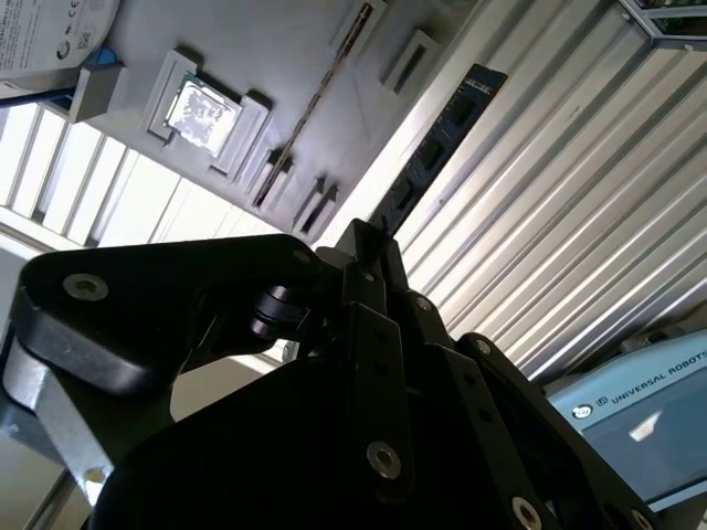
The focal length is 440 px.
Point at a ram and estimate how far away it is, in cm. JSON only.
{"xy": [442, 138], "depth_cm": 13.1}
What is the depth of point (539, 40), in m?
0.26
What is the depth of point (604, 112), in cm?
28.5
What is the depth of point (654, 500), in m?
0.44
